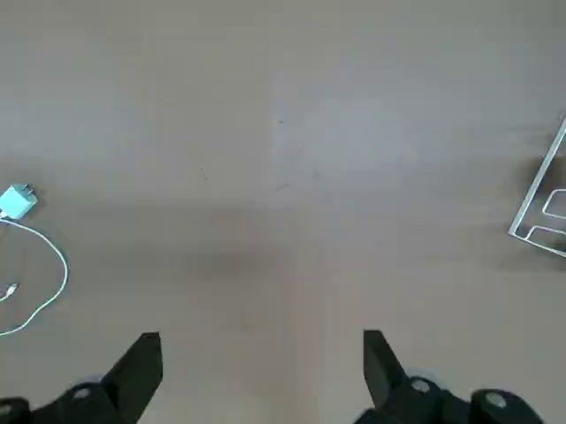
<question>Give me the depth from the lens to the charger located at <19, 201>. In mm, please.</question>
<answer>Maybe 565 millimeters.</answer>
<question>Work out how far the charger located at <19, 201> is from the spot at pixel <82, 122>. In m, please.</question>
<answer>Approximately 0.17 meters.</answer>
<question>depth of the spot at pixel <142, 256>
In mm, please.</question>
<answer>Estimated at 602 millimeters.</answer>
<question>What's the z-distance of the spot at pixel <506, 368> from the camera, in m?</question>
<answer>About 0.62 meters.</answer>
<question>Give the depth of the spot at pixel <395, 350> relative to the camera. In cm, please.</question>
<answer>Around 62 centimeters.</answer>
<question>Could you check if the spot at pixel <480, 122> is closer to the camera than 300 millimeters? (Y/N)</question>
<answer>N</answer>
